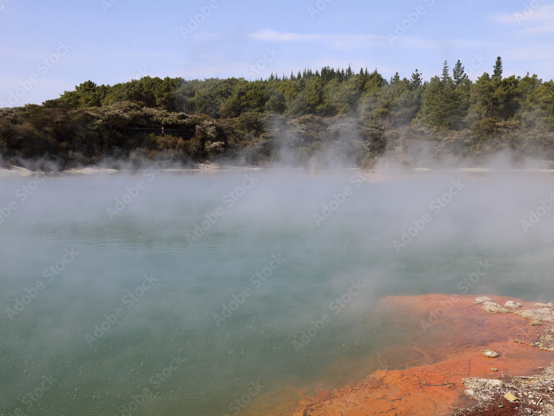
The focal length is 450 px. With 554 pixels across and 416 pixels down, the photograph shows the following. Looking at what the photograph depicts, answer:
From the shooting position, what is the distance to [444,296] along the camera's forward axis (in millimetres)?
8602

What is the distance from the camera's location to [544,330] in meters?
7.04

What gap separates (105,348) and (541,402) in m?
5.59

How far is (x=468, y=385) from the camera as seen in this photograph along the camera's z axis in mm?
5555

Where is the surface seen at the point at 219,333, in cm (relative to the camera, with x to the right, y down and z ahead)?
(-88, 194, 697)

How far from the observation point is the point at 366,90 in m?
47.2

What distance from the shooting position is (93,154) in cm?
2715

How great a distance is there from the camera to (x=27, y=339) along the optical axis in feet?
21.8

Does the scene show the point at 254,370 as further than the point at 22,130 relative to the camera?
No

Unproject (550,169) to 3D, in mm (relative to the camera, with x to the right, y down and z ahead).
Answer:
(18455, -2610, 30457)

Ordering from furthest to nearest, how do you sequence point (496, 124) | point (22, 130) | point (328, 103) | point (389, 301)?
point (328, 103) → point (496, 124) → point (22, 130) → point (389, 301)

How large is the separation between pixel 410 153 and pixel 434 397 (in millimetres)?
30015

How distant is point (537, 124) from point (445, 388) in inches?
1387

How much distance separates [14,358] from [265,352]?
11.1ft

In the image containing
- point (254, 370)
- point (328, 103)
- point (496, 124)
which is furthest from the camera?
point (328, 103)

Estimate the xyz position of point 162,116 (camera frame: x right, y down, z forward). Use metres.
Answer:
(-7.89, -6.31, 31.19)

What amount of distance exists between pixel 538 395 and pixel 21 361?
21.2ft

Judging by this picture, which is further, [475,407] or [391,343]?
[391,343]

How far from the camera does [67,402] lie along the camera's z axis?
5325 mm

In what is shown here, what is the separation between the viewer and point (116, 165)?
27234 mm

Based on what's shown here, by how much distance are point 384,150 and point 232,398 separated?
30.1 meters

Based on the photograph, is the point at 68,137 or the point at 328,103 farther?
the point at 328,103

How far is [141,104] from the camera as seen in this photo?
32.7 m
